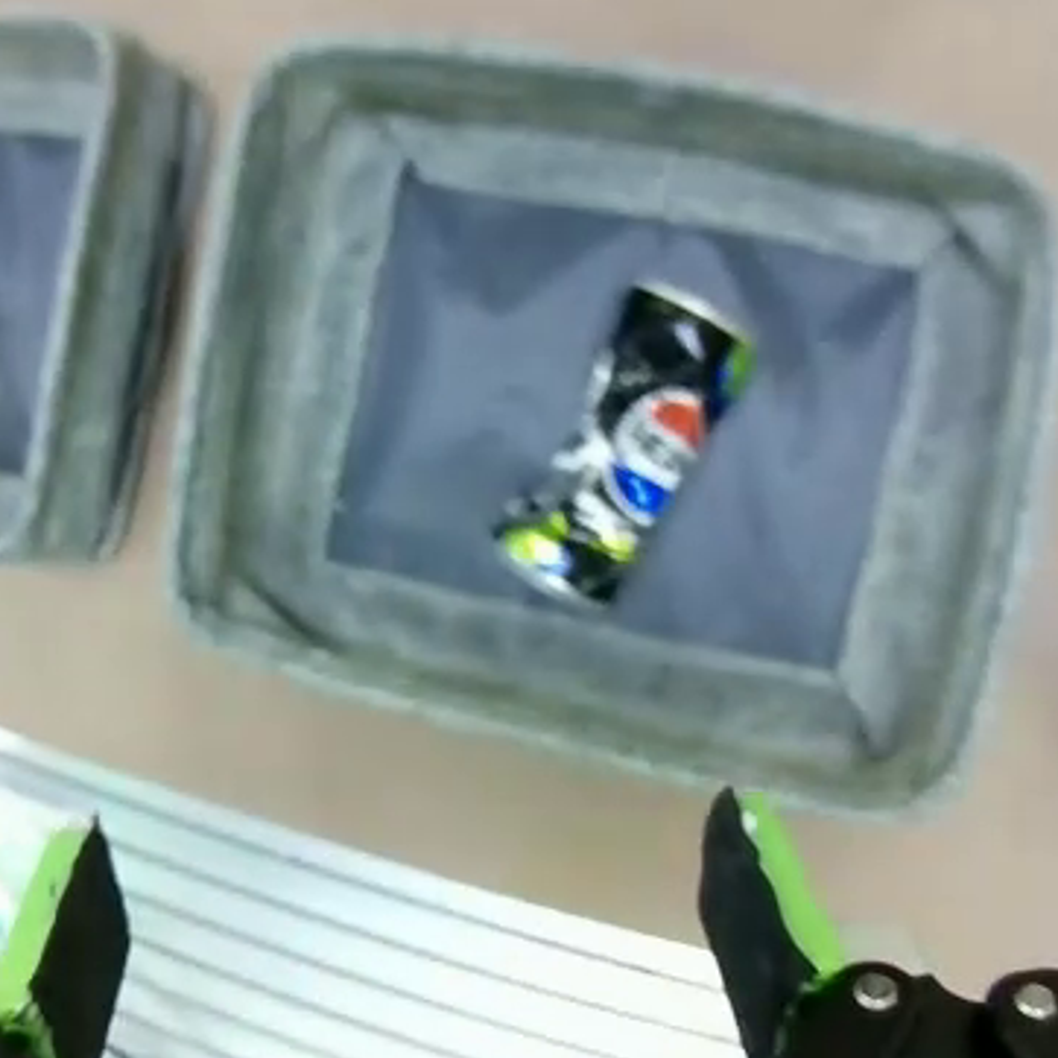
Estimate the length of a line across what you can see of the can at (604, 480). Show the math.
True size ≈ 11.3 cm
Opposite edges: (543, 589), (705, 304)
Size in the image = √((705 − 543)² + (589 − 304)²) = 328 px
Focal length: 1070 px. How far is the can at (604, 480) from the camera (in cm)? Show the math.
Depth = focal length × true size ÷ size in the image = 1070 × 11.3 ÷ 328 = 36.9 cm
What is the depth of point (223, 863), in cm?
62.3
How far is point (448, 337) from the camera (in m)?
0.413
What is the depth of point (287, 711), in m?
0.449
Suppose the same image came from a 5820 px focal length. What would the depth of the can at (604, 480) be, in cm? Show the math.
Depth = focal length × true size ÷ size in the image = 5820 × 11.3 ÷ 328 = 200.5 cm
